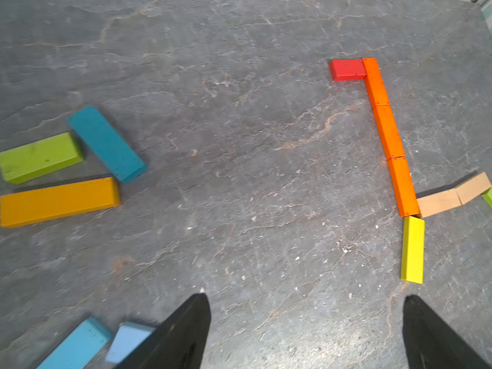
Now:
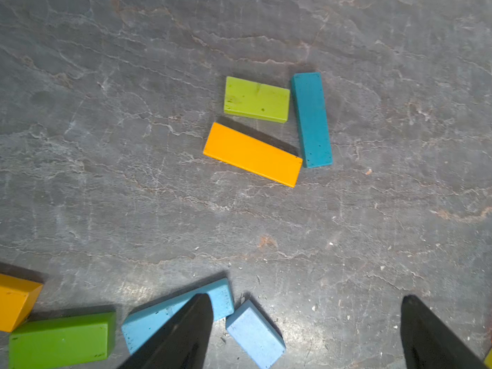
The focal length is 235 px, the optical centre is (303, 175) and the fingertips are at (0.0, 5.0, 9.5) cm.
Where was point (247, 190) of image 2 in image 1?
[76, 232]
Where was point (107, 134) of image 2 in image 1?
out of view
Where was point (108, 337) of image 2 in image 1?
out of view
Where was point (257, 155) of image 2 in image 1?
[61, 199]
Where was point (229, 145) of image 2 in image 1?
[27, 206]
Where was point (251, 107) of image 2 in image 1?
[33, 164]
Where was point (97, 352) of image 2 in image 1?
out of view
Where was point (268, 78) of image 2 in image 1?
[48, 135]
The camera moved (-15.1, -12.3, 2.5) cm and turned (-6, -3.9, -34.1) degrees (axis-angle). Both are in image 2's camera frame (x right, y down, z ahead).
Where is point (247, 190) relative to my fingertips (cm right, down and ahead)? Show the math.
In image 1: (76, 232)
Lens distortion: small
Corrected for the turn = (76, 232) rotated by (6, 3.9, 34.1) degrees = (116, 81)
Shift in x = 116 - 247 = -131 px
Pixels from centre = 116 - 303 = -187 px
Depth = (focal length * move right - pixels from centre * move ahead) / shift = (235 * (-15.1) - (-187) * 2.5) / (-131) = (-3548.5 - (-467.5)) / (-131) = -3081 / (-131) = 23.5 cm
Right of the camera = (x - centre x) * depth / focal length = (247 - 303) * 23.5 / 235 = -5.6 cm
Down from the camera = (y - centre y) * depth / focal length = (190 - 175) * 23.5 / 235 = 1.5 cm
From the fingertips = (right, down, depth) - fingertips = (-5.6, 1.5, 23.5) - (0.0, 5.0, 9.5) = (-5.6, -3.5, 14.0) cm
Would the fingertips close on that exact spot? no
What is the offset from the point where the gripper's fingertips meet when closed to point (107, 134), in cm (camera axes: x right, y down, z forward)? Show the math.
In image 1: out of view, so can't triangulate
Depth by eye ~ 20.0 cm
Right of the camera ~ -16.7 cm
Down from the camera ~ -3.3 cm
From the fingertips = (right, down, depth) - fingertips = (-16.7, -3.3, 20.0) - (0.0, 5.0, 9.5) = (-16.7, -8.3, 10.5) cm
Would the fingertips close on that exact spot? no
